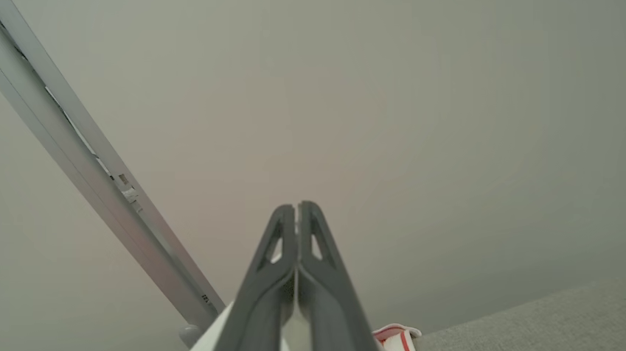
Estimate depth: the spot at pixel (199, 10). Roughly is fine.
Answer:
0.35 meters
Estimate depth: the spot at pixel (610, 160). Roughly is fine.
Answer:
0.42 meters
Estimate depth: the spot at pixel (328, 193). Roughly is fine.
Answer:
0.45 meters
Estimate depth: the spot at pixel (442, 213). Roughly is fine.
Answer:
0.46 meters
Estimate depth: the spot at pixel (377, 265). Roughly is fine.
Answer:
0.51 meters
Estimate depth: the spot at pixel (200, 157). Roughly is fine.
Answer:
0.43 meters
